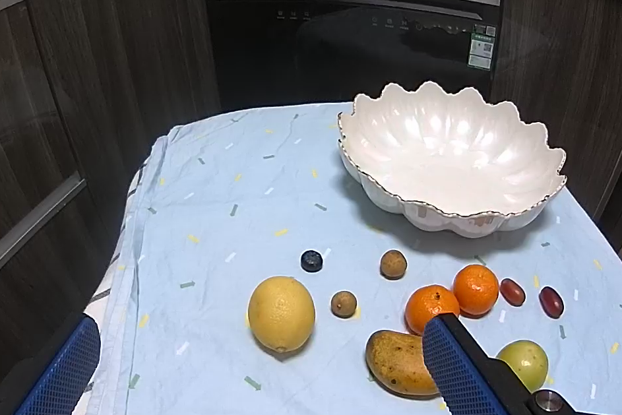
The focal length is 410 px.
Where should a text box go to avoid covering the white scalloped bowl at <458, 162>, right or left?
left
If an object sitting exactly at the photo's centre swapped places with the white scalloped bowl at <458, 162>, which way would that object move, right or left?
right
